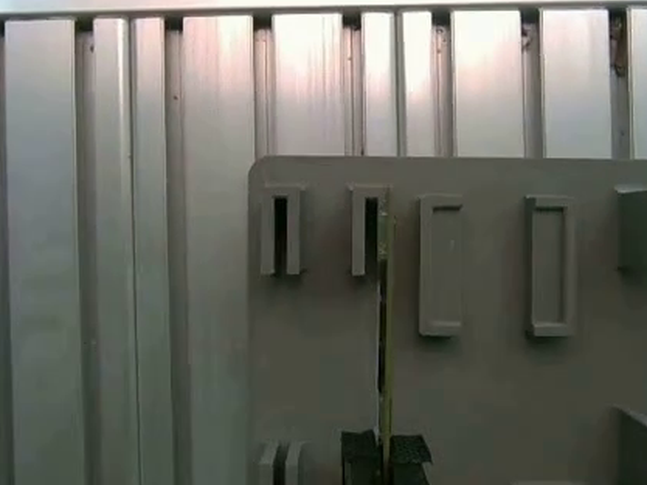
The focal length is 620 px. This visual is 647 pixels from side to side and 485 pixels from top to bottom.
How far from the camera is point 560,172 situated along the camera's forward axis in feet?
0.861

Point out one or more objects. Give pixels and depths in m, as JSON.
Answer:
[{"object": "grey plate", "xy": [501, 386], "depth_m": 0.265}]

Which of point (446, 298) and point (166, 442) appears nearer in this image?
point (446, 298)

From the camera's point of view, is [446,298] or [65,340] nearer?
[446,298]

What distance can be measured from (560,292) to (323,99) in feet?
0.432

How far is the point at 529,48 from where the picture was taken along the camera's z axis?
0.273 meters

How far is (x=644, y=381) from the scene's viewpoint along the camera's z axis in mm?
263

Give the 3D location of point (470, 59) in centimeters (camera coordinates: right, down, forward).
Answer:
(6.6, -8.2, 27.0)

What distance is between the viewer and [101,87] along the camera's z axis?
275 millimetres

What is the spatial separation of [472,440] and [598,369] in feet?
0.206

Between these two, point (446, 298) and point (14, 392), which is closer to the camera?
point (446, 298)

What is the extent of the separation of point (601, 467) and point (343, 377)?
0.119 m

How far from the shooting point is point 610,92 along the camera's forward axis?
26.8cm

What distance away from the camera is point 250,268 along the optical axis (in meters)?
0.265

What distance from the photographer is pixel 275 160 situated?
268mm

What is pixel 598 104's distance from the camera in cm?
26.8

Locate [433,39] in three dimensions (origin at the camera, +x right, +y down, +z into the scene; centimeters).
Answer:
(5.0, -9.2, 27.2)

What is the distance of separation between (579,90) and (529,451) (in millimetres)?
161
